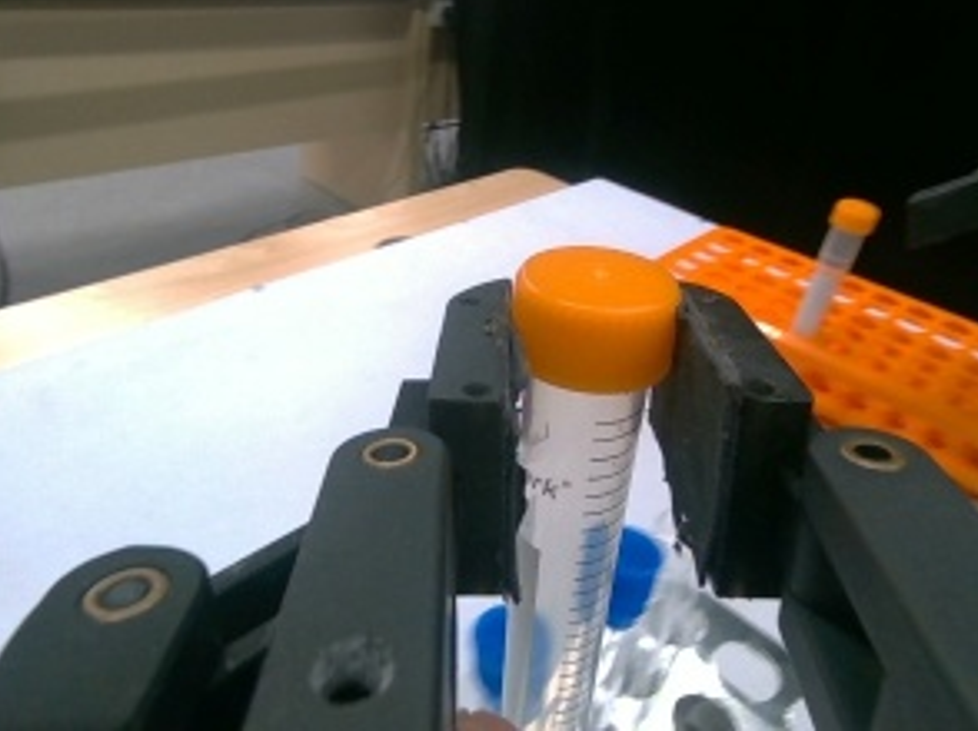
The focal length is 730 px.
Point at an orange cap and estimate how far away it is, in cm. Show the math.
Pixel: (577, 357)
Edge pixels: (513, 318), (673, 318)
Apparent span = 673 − 513 = 160 px
Real span ≈ 2.1 cm
Distance from the camera = focal length × real span ÷ apparent span = 730 × 2.1 ÷ 160 = 9.6 cm
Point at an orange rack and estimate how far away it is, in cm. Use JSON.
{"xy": [909, 373], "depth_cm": 40.1}
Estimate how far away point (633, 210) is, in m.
0.690
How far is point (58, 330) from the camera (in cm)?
45.6
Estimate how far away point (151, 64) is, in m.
1.474
